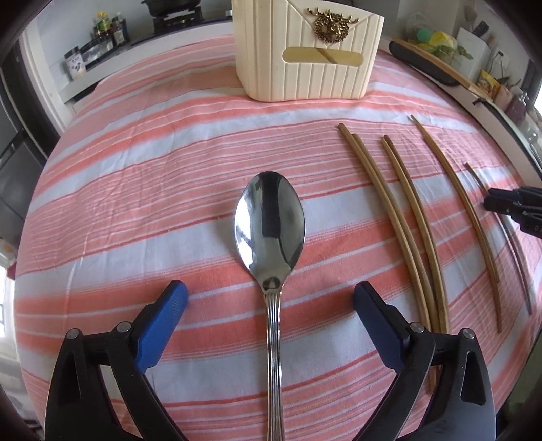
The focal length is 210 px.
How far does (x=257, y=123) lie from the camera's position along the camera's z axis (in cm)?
18.1

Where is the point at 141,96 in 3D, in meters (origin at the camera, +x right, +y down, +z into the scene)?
(-0.192, -0.193, 0.228)

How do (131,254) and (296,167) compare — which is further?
(296,167)

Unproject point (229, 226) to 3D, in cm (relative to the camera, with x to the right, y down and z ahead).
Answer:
(-2.5, 0.1, 13.1)

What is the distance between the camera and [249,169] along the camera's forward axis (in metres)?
0.153

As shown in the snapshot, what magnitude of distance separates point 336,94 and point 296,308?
0.236m

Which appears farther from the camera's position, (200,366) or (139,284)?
(139,284)

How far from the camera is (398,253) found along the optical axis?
123 millimetres

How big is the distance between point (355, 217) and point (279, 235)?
5.8 centimetres

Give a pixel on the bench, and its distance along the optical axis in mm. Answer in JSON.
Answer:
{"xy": [135, 190], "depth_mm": 145}

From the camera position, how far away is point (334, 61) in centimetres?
16.8

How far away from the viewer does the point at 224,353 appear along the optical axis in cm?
9.5

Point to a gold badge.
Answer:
[331, 25]

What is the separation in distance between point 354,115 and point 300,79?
7.1 cm

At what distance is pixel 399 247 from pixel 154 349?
15.5 cm

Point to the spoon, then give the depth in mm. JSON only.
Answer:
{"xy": [270, 230], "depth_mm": 115}

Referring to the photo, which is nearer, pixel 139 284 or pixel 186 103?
pixel 139 284

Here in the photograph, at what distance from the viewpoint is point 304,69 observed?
0.174 m

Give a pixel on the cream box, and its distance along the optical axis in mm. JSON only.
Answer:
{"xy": [305, 60], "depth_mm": 165}

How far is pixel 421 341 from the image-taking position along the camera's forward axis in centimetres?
5.5

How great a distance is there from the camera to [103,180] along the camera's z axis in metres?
0.151
